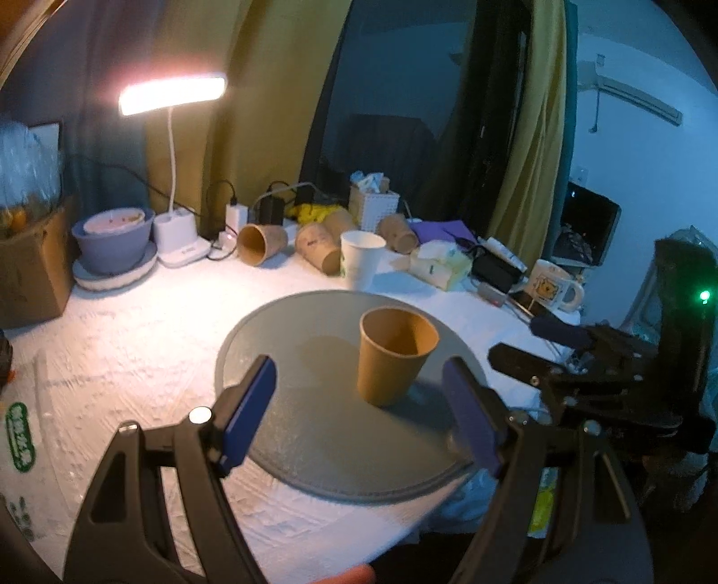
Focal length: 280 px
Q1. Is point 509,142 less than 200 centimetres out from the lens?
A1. yes

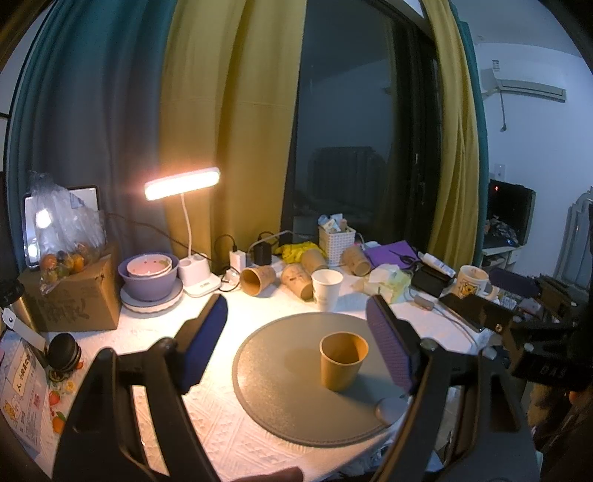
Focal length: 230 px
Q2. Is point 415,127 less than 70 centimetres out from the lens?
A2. no

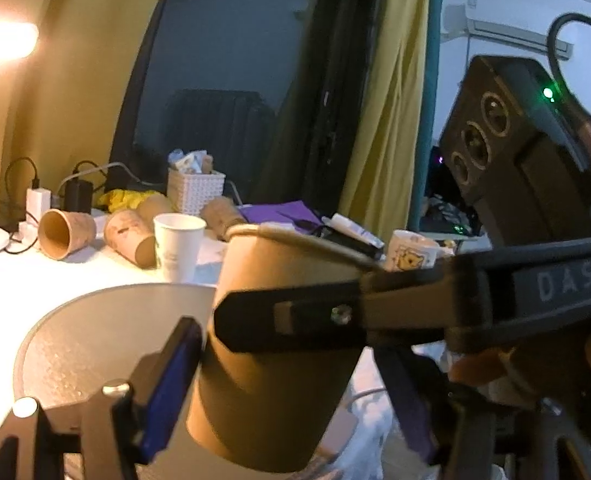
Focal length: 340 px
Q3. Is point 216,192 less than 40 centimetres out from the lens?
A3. no

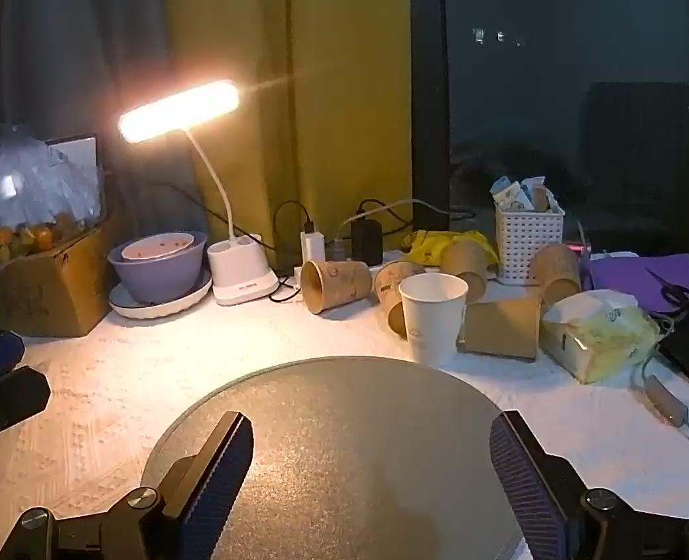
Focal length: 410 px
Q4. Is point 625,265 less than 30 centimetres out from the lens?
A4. no

